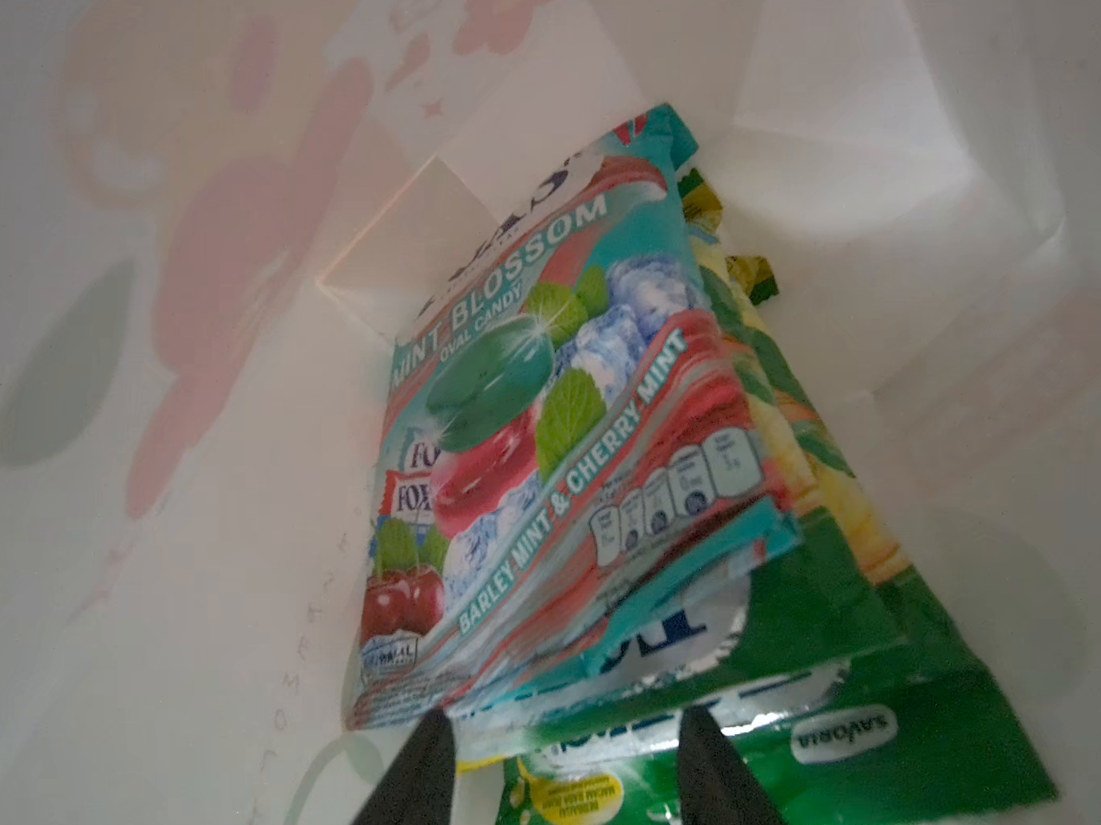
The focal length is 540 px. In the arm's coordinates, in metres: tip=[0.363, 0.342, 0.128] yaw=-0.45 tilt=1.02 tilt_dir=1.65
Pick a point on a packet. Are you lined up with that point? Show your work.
Packet: at (580, 482)
Where the gripper would land if lowered vertically: (623, 723)
Offset right in the image ~ -0.008 m
Offset up in the image ~ 0.048 m
Image right, in the arm's axes = (cos(yaw), sin(yaw)) = (cos(-0.45), sin(-0.45)) = (0.900, -0.435)
Image up, in the arm's axes = (-sin(yaw), cos(yaw)) = (0.435, 0.900)
Move = offset right * image right + offset up * image up = -0.008 * (0.900, -0.435) + 0.048 * (0.435, 0.900) = (0.014, 0.047) m
New position = tip + move = (0.363, 0.342) + (0.014, 0.047) = (0.377, 0.389) m
Length of the move = sqrt(0.014**2 + 0.047**2) = 0.049 m
Lined up (within 0.02 m)? 0.049 >= 0.02, so no
